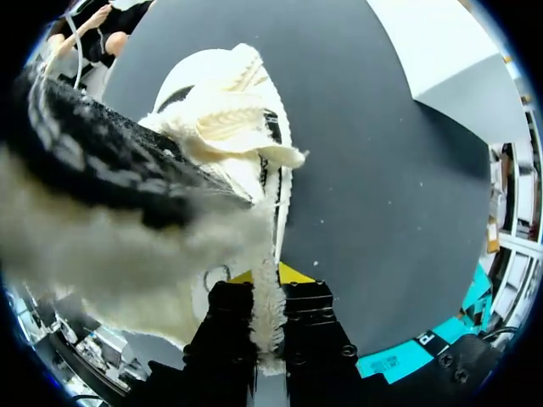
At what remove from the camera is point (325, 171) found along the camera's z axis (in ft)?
0.448

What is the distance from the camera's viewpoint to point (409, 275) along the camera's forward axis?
14.6 centimetres

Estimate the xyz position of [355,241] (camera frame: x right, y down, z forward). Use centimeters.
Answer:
(7.2, 3.5, 14.1)

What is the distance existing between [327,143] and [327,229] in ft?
0.226

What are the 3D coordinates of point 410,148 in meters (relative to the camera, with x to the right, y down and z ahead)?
(0.139, -0.052, 0.136)

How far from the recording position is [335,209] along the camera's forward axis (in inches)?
5.46

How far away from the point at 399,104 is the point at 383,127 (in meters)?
0.043

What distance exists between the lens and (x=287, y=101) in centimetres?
13.2

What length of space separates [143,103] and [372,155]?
0.743ft

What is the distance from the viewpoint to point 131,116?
12.9 cm

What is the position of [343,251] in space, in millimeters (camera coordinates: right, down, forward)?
(61, 43, 142)

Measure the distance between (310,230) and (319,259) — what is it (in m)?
0.028

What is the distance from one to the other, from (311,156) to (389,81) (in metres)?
0.134

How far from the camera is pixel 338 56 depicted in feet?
0.421

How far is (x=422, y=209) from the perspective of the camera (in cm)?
14.1

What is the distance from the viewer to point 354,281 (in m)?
0.144

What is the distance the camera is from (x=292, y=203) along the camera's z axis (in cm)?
13.8
